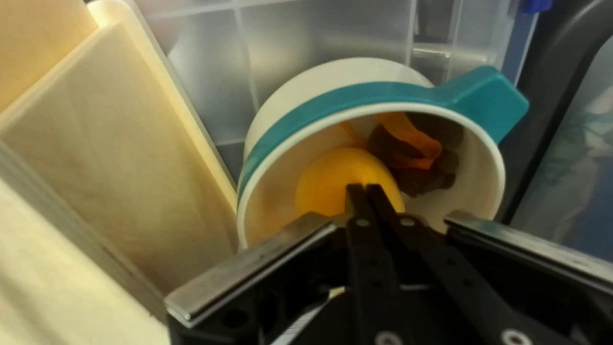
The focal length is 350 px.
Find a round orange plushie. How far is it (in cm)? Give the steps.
Position in the image: (325, 178)
Opposite edges: (297, 184), (393, 178)
Size in pixels = √((393 − 297)² + (184 − 178)²) = 96 px
Real size ≈ 5.1 cm
Depth = focal length × real size ÷ size in pixels = 350 × 5.1 ÷ 96 = 18.6 cm
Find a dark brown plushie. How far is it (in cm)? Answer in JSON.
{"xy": [419, 179], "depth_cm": 19.2}
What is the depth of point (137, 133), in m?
0.14
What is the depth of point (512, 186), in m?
0.31
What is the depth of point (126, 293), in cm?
9.8
